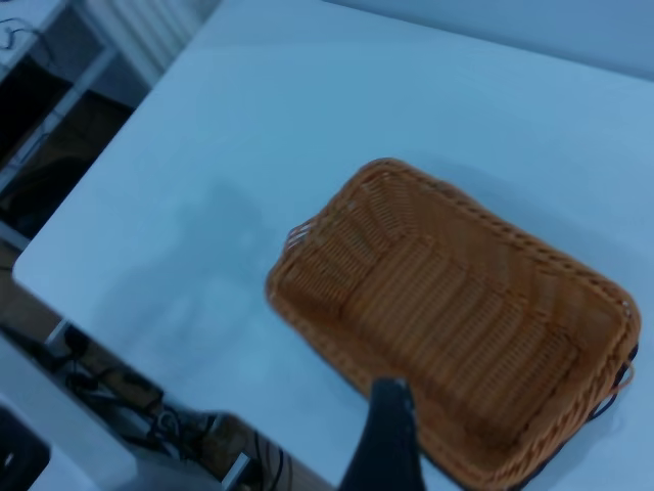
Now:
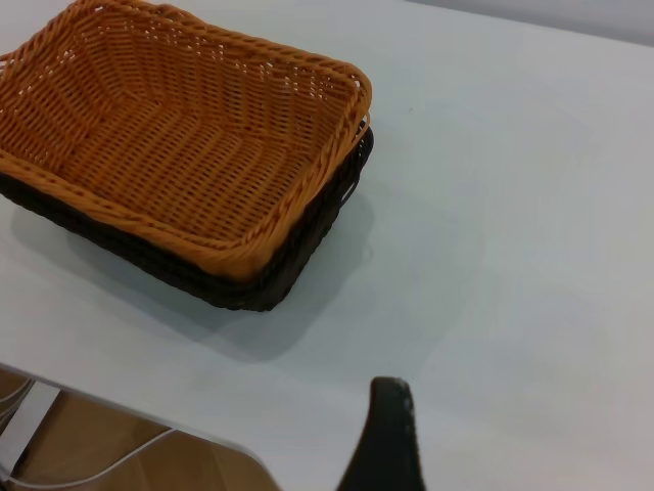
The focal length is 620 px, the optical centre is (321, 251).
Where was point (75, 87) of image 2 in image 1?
[360, 235]
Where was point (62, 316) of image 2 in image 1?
[340, 435]
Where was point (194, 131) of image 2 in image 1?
[459, 281]
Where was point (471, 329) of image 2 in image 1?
out of view
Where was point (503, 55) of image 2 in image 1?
out of view
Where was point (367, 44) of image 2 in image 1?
[653, 168]
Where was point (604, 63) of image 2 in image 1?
out of view
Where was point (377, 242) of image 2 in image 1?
[633, 421]
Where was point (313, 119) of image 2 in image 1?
[577, 312]
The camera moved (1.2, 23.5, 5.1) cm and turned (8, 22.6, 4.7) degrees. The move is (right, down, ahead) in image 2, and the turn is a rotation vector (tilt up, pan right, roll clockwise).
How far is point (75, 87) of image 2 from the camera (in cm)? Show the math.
In image 1: (360, 235)
Lens distortion: small
Corrected for the turn = (360, 235) rotated by (-8, -22.6, -4.7) degrees = (109, 332)
Parallax in y = 332 − 87 = 245 px
Pixels from centre = 332 − 251 = 81 px
Depth = (focal length × move down − pixels from centre × move ahead) / parallax = (620 × 23.5 − 81 × 5.1) / 245 = (14570 − 413.1) / 245 = 14156.9 / 245 = 57.8 cm
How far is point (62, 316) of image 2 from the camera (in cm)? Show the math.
In image 1: (340, 435)
Lens distortion: small
Corrected for the turn = (340, 435) rotated by (-8, -22.6, -4.7) degrees = (100, 559)
Parallax in y = 559 − 316 = 243 px
Pixels from centre = 559 − 251 = 308 px
Depth = (focal length × move down − pixels from centre × move ahead) / parallax = (620 × 23.5 − 308 × 5.1) / 243 = (14570 − 1570.8) / 243 = 12999.2 / 243 = 53.5 cm
